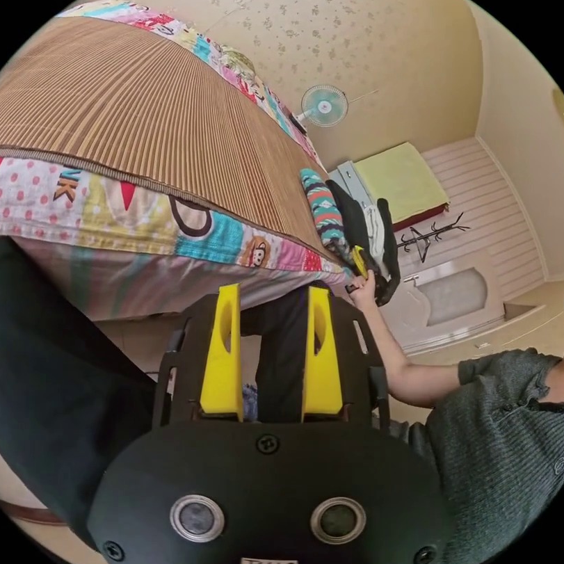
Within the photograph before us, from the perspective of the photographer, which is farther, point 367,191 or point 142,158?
point 367,191

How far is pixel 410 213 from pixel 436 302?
1.220 m

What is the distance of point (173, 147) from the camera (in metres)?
0.273

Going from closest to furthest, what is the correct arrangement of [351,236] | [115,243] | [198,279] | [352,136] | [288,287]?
[115,243] < [198,279] < [288,287] < [351,236] < [352,136]

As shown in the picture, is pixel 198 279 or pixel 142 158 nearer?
pixel 142 158

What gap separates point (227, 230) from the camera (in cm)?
34.4

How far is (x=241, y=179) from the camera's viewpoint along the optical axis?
0.432 m

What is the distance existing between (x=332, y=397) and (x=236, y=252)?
337 mm

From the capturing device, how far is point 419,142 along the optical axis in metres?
2.031

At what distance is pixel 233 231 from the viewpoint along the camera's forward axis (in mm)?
355

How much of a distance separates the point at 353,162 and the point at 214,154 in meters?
2.722

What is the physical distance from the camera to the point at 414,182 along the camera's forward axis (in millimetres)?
2048

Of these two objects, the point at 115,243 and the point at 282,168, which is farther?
the point at 282,168

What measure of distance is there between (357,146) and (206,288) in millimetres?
2732

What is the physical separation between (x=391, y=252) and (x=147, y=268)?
42.07 inches

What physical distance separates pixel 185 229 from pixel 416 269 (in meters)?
2.818

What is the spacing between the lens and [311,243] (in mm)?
681

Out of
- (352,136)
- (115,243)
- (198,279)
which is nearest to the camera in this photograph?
(115,243)

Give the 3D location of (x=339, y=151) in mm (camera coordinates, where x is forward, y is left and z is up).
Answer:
(2174, -750, 1692)

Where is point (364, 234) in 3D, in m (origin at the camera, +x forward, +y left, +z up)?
(1.011, -0.453, 0.261)

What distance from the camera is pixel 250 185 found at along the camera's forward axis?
0.456m

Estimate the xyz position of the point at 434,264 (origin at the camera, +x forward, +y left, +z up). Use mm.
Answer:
(2173, -2035, 253)

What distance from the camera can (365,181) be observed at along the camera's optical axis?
233.8 centimetres
